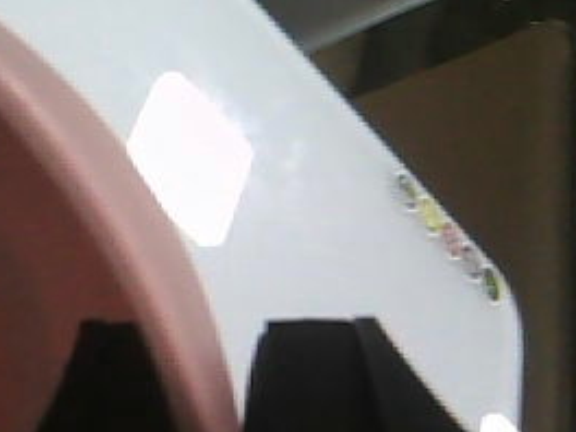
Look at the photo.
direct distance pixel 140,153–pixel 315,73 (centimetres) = 20
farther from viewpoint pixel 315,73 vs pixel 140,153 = pixel 315,73
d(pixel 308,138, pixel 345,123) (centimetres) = 5
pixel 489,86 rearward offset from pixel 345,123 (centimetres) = 86
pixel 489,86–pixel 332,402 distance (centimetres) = 153
